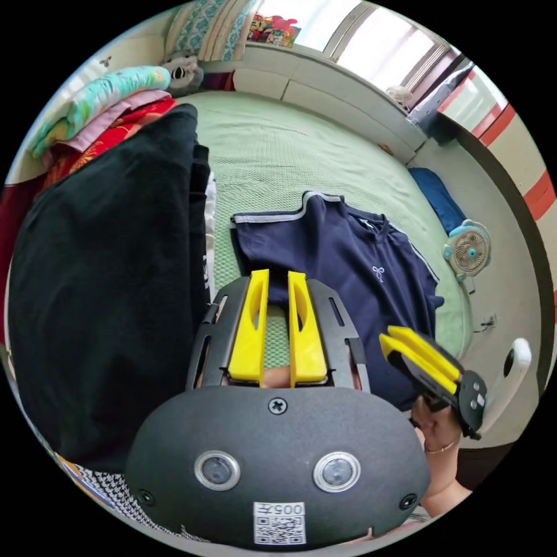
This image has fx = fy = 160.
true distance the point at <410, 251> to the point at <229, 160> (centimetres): 63.5
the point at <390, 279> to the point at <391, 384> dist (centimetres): 28.2
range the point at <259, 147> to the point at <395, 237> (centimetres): 55.4
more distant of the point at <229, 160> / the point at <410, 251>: point at <410, 251>
